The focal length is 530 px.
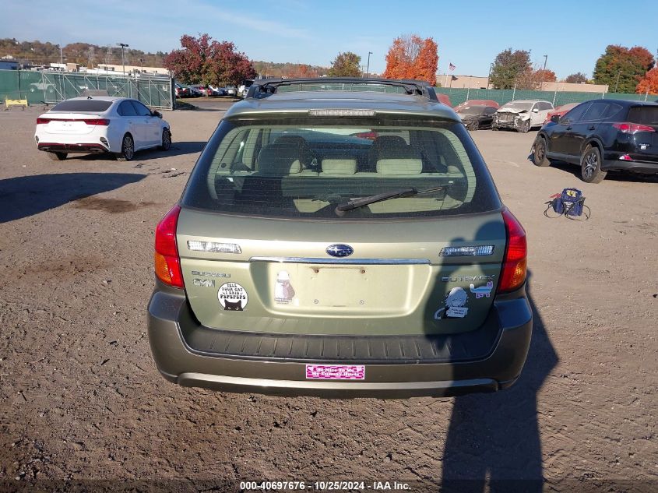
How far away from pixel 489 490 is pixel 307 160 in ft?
6.48

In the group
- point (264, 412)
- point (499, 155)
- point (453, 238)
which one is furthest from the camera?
point (499, 155)

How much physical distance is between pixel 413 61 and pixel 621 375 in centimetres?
7373

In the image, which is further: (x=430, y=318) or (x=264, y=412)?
(x=264, y=412)

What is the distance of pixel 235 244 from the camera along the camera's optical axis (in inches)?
102

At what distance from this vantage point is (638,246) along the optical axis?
712 centimetres

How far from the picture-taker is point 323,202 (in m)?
2.73

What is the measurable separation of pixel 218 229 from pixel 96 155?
13.4 meters

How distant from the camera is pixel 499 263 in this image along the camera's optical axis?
2658 millimetres

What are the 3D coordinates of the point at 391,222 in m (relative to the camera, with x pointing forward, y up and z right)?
(2.63, 0.12, 0.31)

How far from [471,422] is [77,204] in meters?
7.51

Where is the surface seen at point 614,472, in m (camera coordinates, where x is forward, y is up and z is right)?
(2.80, -1.19, 1.51)

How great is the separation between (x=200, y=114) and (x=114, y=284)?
1278 inches

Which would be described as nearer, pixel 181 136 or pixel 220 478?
pixel 220 478

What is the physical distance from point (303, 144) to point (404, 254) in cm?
97

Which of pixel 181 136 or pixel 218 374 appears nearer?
pixel 218 374

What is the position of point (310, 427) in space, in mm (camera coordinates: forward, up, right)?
(3166, -1081, -111)

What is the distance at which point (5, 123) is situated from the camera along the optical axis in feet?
73.8

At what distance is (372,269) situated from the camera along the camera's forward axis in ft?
8.57

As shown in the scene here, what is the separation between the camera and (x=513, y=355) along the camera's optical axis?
2670mm

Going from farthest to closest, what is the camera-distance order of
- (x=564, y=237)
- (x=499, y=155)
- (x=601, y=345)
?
1. (x=499, y=155)
2. (x=564, y=237)
3. (x=601, y=345)

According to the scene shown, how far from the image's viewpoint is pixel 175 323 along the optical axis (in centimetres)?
265

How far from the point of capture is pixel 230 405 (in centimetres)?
338
